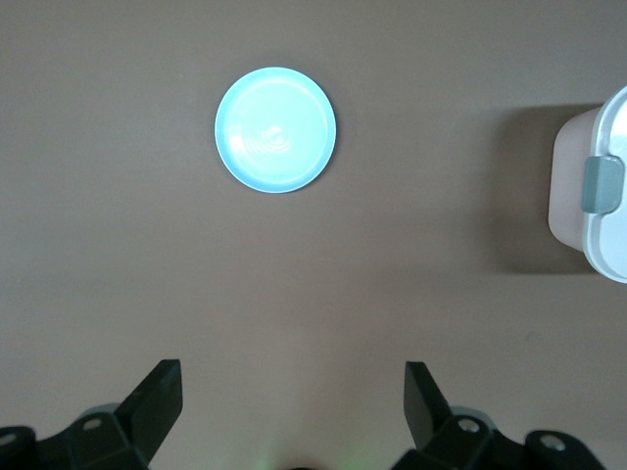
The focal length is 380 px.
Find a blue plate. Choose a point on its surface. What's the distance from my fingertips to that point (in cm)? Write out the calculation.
Where the fingertips would meet: at (292, 382), depth ≈ 16.4 cm
Blue plate: at (275, 117), depth ≈ 58.2 cm
Forward = object depth − fingertip depth = 58.2 − 16.4 = 41.8 cm
Right of the fingertips ≈ -5.2 cm
Down from the fingertips ≈ -24.8 cm
Distance = √(forward² + right² + down²) = √(41.8² + (-5.2)² + (-24.8)²) = 48.9 cm
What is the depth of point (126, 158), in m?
0.612
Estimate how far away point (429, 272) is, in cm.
61.5
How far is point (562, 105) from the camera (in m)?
0.559
